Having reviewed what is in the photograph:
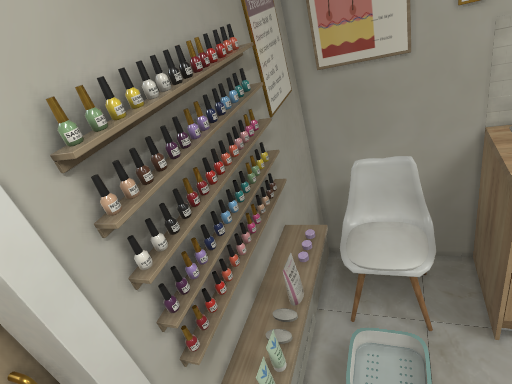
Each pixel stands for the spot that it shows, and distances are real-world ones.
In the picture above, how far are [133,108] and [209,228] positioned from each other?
1.346 feet

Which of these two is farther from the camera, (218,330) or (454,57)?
(454,57)

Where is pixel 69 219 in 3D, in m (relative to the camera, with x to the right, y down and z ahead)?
(-0.314, 0.046, 0.552)

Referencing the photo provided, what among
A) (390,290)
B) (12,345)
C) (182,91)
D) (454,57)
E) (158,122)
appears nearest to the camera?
(12,345)

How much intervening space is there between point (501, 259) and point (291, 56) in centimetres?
138.9

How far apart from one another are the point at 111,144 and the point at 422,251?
1.507 m

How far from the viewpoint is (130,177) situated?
67.9 cm

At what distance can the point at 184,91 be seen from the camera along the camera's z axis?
2.783ft

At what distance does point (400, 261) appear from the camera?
1.580m

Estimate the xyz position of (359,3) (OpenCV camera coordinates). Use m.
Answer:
(0.474, -0.864, 1.502)

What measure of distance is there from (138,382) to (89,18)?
0.710 meters

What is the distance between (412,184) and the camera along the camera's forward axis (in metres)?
1.735

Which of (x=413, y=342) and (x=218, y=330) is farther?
(x=413, y=342)

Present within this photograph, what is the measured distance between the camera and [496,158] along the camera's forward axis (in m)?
1.461

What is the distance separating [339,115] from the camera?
6.024 feet

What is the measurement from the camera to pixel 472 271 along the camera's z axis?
6.481 feet

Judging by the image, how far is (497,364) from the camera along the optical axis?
1524 millimetres

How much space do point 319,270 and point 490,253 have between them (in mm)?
928

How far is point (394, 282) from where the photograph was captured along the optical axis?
205.3 centimetres

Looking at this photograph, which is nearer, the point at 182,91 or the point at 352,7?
the point at 182,91

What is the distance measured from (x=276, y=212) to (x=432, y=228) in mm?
868

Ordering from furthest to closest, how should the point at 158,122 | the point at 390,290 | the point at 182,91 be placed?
the point at 390,290 → the point at 182,91 → the point at 158,122

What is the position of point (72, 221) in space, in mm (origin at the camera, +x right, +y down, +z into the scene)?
(-312, 50, 557)
